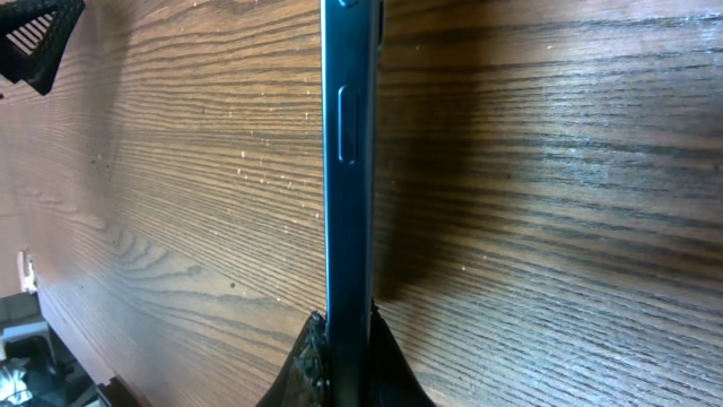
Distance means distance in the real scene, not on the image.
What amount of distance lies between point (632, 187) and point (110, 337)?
50.9cm

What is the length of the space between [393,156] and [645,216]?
3.01 inches

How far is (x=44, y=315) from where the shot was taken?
0.668 metres

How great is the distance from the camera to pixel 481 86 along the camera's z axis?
0.111 metres

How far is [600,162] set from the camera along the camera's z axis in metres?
0.095

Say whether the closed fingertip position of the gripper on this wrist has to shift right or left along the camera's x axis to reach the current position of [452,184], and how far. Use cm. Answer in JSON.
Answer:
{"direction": "right", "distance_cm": 3.2}

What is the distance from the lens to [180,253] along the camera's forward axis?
262 millimetres

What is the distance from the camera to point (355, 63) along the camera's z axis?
63mm

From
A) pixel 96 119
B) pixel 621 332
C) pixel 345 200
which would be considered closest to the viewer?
pixel 345 200

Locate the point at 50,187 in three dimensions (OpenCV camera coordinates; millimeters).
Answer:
(-408, -20, 480)

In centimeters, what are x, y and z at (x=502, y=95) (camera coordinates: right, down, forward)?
(4.2, -3.1, 10.8)

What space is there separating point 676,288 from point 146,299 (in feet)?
1.181

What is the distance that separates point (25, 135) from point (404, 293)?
63.9 centimetres

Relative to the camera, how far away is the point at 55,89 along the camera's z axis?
0.390 m

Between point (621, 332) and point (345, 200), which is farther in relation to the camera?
point (621, 332)

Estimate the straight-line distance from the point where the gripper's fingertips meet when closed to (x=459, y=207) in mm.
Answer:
55

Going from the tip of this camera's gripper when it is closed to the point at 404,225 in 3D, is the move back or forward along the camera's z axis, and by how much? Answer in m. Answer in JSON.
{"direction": "forward", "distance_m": 0.042}

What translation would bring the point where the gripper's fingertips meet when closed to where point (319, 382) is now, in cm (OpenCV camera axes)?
(-0.6, -0.5, -3.4)

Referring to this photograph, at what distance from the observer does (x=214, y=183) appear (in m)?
0.217

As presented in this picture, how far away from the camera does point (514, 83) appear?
0.105 meters

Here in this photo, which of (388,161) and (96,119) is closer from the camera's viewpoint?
(388,161)

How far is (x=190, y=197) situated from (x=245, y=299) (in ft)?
0.252

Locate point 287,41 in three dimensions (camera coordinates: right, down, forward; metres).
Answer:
(-0.031, -0.070, 0.159)

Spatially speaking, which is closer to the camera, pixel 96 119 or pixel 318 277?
pixel 318 277

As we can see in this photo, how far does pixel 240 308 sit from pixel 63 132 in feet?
1.112

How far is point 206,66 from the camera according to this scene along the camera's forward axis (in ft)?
0.659

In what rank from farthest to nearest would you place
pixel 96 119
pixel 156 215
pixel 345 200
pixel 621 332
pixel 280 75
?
1. pixel 96 119
2. pixel 156 215
3. pixel 280 75
4. pixel 621 332
5. pixel 345 200
